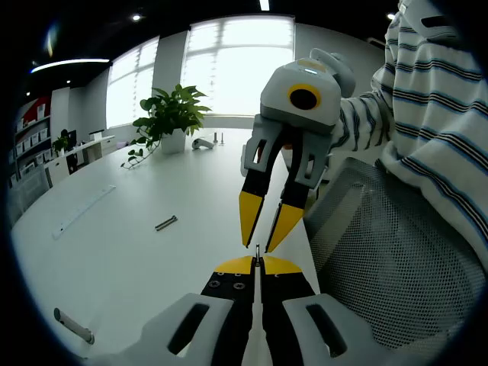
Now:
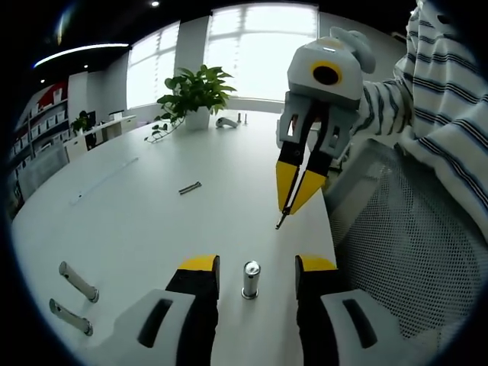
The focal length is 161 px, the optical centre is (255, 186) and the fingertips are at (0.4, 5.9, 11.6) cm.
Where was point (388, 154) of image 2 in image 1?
[369, 173]
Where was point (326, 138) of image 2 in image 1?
[301, 167]
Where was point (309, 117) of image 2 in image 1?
[278, 143]
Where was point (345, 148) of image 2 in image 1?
[321, 174]
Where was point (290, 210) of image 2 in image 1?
[268, 248]
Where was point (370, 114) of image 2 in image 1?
[345, 133]
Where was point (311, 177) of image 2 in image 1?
[288, 211]
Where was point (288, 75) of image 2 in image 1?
[261, 96]
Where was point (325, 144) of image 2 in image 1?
[300, 174]
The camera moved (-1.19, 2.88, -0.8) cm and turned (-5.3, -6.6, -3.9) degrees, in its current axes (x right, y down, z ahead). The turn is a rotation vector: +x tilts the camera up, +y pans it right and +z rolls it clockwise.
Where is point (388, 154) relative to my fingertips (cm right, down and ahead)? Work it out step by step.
Same point in image 1: (369, 173)
Lens distortion: too large to triangulate
Depth by eye ≈ 20.3 cm
Right of the camera ≈ 22.9 cm
Down from the camera ≈ -5.5 cm
Offset = (right, down, depth) - fingertips = (22.9, -5.5, 20.3) - (0.4, 5.9, 11.6) = (22.5, -11.4, 8.7) cm
Would closing now pinch that exact spot? no
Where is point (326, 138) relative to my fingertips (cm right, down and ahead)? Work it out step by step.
Same point in image 1: (301, 167)
Lens distortion: too large to triangulate
Depth by eye ≈ 14.2 cm
Right of the camera ≈ 7.0 cm
Down from the camera ≈ -4.7 cm
Offset = (right, down, depth) - fingertips = (7.0, -4.7, 14.2) - (0.4, 5.9, 11.6) = (6.6, -10.6, 2.6) cm
Would closing now pinch that exact spot? no
